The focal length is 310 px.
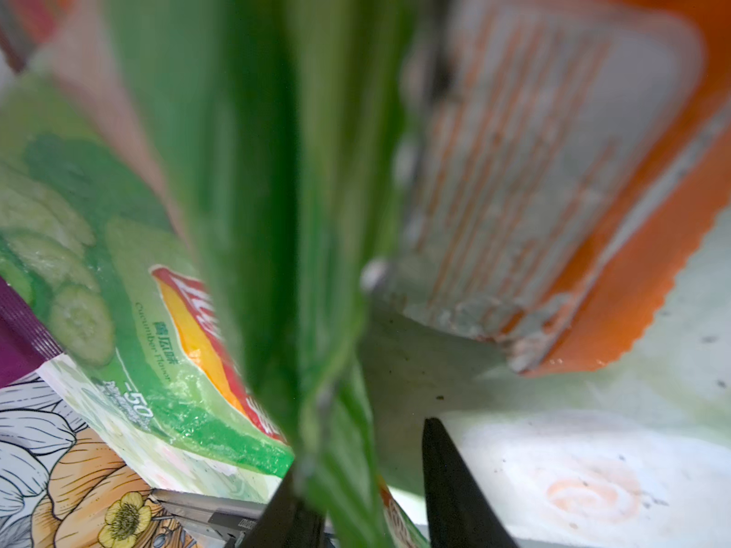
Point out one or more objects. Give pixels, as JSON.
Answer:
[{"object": "green chip bag", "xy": [245, 189]}, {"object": "orange packet", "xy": [663, 213]}]

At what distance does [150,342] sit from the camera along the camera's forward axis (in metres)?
0.12

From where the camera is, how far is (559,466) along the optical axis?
0.09m

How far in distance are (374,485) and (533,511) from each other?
0.234 feet

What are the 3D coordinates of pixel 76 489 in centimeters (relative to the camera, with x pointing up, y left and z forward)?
(-27.6, 39.5, 44.7)

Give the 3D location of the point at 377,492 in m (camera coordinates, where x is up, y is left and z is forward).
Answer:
(-0.054, -0.003, 0.083)

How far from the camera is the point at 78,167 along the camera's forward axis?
0.273 ft

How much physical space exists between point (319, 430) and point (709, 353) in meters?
0.08

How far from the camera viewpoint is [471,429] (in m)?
0.10

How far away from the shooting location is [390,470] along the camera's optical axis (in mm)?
140

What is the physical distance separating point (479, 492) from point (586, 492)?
5.4cm

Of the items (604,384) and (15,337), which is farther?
(15,337)

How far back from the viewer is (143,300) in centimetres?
11.1

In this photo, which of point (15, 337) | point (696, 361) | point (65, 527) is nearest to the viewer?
point (696, 361)

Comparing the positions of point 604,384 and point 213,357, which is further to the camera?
point 213,357

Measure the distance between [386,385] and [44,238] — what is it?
0.420 ft

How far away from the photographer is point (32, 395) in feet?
1.43

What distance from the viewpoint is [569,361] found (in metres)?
0.07
